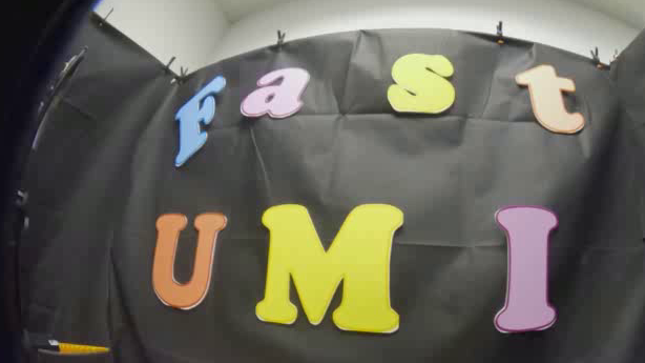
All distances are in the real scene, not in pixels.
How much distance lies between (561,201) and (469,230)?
0.839 ft

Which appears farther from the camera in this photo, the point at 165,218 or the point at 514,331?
the point at 165,218

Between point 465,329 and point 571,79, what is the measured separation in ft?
3.024

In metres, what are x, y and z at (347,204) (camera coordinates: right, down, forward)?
(0.060, 0.062, 0.831)

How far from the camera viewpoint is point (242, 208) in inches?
36.06

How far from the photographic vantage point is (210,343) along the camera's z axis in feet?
2.613

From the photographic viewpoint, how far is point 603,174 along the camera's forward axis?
2.340 ft

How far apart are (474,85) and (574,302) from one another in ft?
2.330

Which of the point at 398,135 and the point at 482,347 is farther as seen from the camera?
the point at 398,135

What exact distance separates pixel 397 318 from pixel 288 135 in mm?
607

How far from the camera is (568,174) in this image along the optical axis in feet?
2.345

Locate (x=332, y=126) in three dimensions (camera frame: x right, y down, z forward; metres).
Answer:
(0.022, -0.169, 0.928)

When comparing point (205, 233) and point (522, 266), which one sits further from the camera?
point (205, 233)

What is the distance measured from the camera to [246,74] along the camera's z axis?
1103 millimetres

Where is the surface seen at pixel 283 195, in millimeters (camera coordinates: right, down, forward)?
(-100, 35, 894)

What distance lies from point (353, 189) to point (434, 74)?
46.3 centimetres

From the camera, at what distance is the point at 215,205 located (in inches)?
36.67

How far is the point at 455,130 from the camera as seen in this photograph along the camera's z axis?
2.772 ft

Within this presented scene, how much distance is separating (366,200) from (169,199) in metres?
0.588

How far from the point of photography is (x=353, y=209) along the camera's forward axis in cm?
81.9

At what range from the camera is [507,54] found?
93.9cm
